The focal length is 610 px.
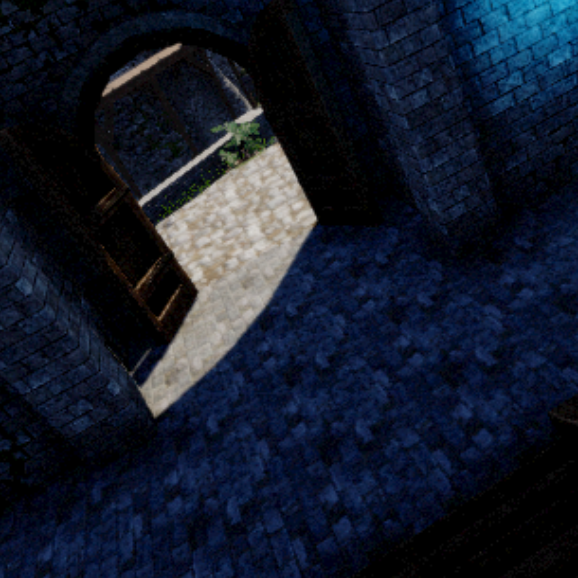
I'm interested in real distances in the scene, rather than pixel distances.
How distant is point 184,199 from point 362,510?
13727 millimetres

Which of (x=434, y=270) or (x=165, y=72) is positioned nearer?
(x=434, y=270)

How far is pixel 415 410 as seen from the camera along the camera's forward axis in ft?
19.7

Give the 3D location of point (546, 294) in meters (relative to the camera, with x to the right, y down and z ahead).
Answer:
(2.95, 0.07, 6.47)

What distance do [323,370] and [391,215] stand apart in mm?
3577

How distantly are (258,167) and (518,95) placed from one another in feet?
27.7

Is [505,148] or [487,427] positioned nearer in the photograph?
[487,427]

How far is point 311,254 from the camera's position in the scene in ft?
32.7

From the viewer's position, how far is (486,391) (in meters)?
5.75

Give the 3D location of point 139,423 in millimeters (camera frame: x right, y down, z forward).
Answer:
(-1717, 1648, 7691)

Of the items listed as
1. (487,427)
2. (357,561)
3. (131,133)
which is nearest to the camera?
(357,561)

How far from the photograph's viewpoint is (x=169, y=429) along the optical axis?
782 centimetres

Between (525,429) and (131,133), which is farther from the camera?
(131,133)

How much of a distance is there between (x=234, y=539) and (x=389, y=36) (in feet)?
17.6

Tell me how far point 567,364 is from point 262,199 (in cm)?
867

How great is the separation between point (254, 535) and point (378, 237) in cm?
511

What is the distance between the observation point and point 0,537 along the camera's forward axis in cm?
764

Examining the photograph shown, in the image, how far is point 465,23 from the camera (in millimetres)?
6971

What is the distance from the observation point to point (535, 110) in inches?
299

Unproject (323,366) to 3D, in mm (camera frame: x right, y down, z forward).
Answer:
(471, 958, 7367)

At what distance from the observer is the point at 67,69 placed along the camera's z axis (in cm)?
910

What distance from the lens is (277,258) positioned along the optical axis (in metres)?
10.4

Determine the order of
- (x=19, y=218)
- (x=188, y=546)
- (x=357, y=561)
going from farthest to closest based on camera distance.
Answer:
1. (x=19, y=218)
2. (x=188, y=546)
3. (x=357, y=561)
